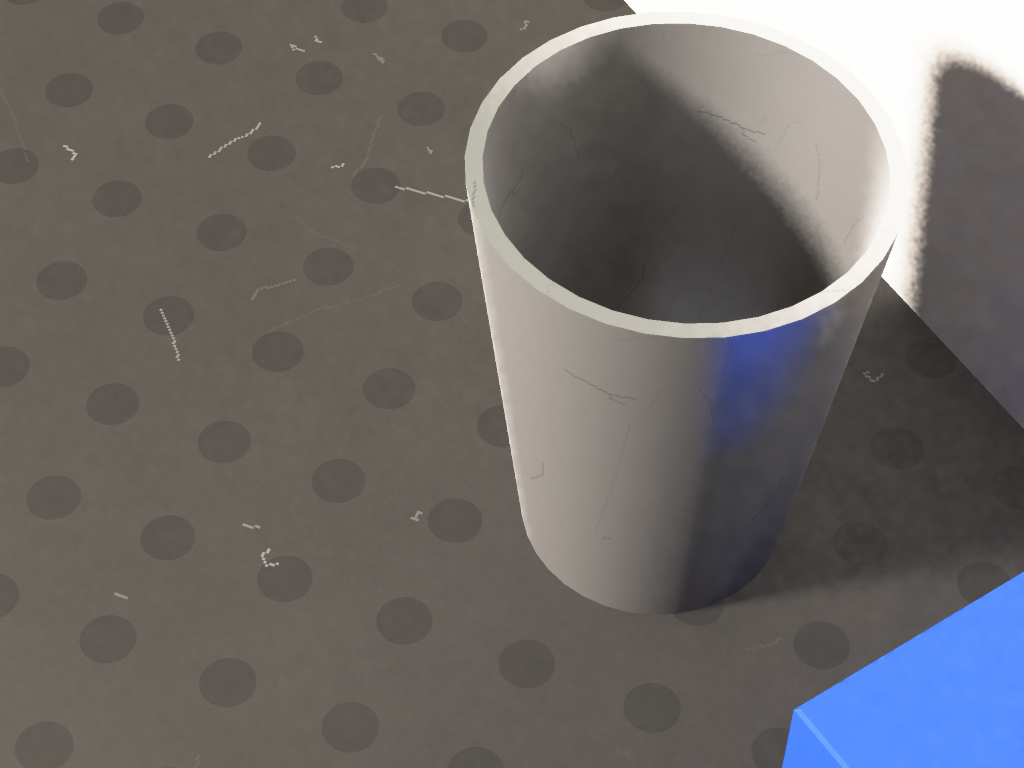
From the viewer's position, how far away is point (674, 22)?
437mm

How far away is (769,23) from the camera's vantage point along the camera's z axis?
1.728 feet

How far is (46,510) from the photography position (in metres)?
0.491

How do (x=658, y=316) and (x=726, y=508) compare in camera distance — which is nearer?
(x=726, y=508)

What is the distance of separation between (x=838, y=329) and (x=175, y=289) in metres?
0.171

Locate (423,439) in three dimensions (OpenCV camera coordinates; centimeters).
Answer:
(-1.8, 1.1, 50.3)

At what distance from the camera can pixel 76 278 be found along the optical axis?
1.730ft

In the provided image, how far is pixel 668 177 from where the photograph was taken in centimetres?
46.2

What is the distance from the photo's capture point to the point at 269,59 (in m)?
0.568

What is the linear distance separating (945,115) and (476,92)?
4.83 inches

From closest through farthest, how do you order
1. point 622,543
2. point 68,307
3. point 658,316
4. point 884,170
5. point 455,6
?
point 884,170
point 622,543
point 658,316
point 68,307
point 455,6

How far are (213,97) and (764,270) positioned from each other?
15.3 centimetres

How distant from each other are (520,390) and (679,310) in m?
0.062

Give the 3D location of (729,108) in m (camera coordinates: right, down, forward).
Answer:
(0.039, -0.050, 0.448)

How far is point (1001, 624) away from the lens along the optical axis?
1.422ft

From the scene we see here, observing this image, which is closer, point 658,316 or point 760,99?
point 760,99

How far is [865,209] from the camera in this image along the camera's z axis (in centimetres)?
43.0
